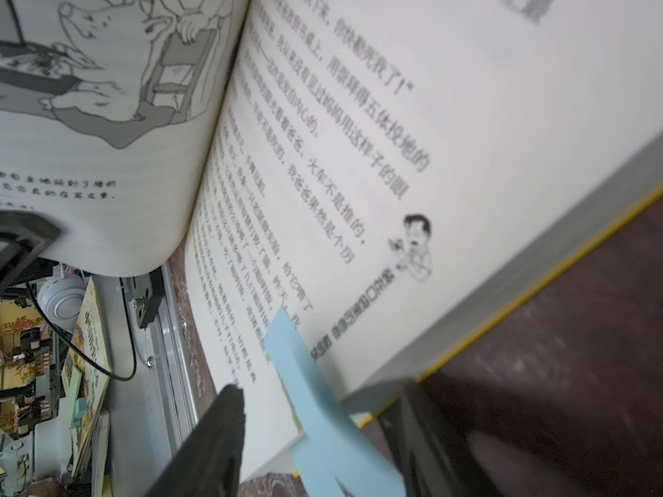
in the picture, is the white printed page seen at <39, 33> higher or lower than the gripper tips higher
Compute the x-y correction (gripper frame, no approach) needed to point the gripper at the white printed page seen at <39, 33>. left 0.075m and up 0.086m
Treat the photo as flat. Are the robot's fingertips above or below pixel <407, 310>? below
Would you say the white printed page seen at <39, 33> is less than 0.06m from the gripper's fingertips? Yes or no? no
